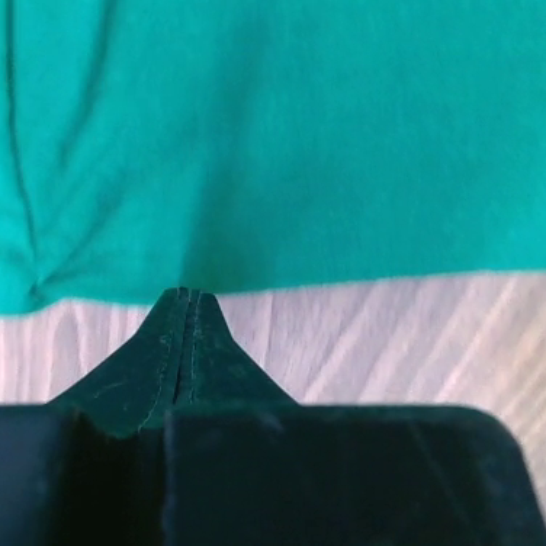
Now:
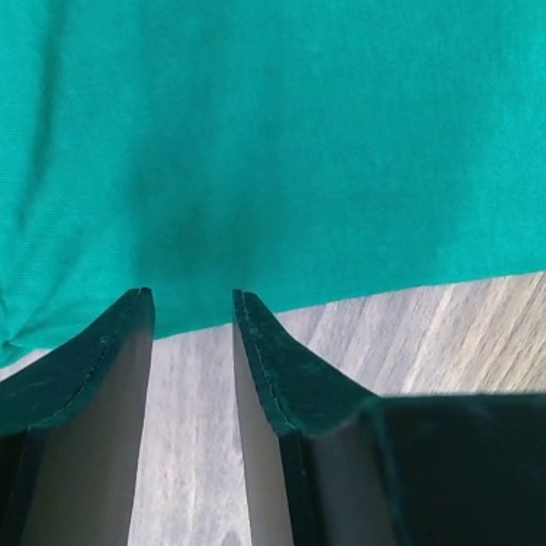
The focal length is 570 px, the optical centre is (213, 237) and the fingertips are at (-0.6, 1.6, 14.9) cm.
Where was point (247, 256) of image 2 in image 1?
[300, 218]
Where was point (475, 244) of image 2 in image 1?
out of view
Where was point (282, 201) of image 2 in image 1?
[345, 160]
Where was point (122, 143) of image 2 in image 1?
[181, 80]
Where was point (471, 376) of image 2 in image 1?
[523, 377]
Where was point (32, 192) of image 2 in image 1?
[78, 127]
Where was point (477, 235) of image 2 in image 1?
out of view
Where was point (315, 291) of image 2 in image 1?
[367, 264]
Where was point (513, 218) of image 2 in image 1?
out of view
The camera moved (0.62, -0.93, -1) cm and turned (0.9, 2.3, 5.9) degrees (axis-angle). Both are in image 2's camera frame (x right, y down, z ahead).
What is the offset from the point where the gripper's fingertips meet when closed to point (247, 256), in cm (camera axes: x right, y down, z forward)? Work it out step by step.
Match in image 1: (300, 218)
Lens distortion: small
With the camera's turn undone = (300, 218) rotated by (-0.9, -2.3, -5.9) degrees = (275, 219)
Parallax in y = 219 - 256 = -37 px
Pixels from centre = 219 - 237 = -18 px
Depth = (focal length · move down - pixels from centre · move ahead) / parallax = (570 · (-0.93) - (-18) · (-1)) / (-37) = (-530.1 - 18) / (-37) = -548.1 / (-37) = 14.8 cm
Right of the camera = (x - centre x) · depth / focal length = (247 - 213) · 14.8 / 570 = 0.9 cm
Down from the camera = (y - centre y) · depth / focal length = (256 - 237) · 14.8 / 570 = 0.5 cm
Offset = (right, down, depth) - fingertips = (0.9, 0.5, 14.8) - (-0.6, 1.6, 14.9) = (1.5, -1.1, -0.1) cm
Between the fingers? maybe
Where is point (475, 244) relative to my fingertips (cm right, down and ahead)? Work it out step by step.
Match in image 1: out of view, so can't triangulate
Depth by eye ≈ 14.5 cm
Right of the camera = (x - centre x) · depth / focal length = (475 - 213) · 14.5 / 570 = 6.7 cm
Down from the camera = (y - centre y) · depth / focal length = (244 - 237) · 14.5 / 570 = 0.2 cm
Offset = (right, down, depth) - fingertips = (6.7, 0.2, 14.5) - (-0.6, 1.6, 14.9) = (7.3, -1.4, -0.4) cm
Between the fingers? no
